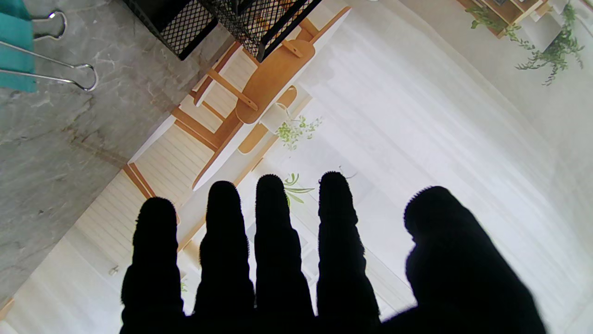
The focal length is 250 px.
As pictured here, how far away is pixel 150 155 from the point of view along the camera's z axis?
0.466 m

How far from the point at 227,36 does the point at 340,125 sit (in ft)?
0.768

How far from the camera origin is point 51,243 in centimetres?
43.5

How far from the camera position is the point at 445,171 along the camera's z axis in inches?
16.69

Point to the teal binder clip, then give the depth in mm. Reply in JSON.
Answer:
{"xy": [21, 51], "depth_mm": 132}

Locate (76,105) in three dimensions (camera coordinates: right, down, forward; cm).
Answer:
(-19.7, -5.8, 23.1)

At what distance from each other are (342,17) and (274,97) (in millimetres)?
182

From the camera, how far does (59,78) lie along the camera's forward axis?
192 mm

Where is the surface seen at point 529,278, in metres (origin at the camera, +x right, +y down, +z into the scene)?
(0.407, 0.186, 0.423)

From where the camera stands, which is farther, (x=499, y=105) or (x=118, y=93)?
(x=499, y=105)

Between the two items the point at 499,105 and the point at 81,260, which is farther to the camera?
the point at 81,260

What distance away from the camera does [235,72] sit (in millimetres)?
449

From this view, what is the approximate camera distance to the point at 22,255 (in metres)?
0.368

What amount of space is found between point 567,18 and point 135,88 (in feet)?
2.301

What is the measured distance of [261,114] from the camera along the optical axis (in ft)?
1.455

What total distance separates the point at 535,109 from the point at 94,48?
611mm

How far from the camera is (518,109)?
420 millimetres

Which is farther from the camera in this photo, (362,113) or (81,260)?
(81,260)
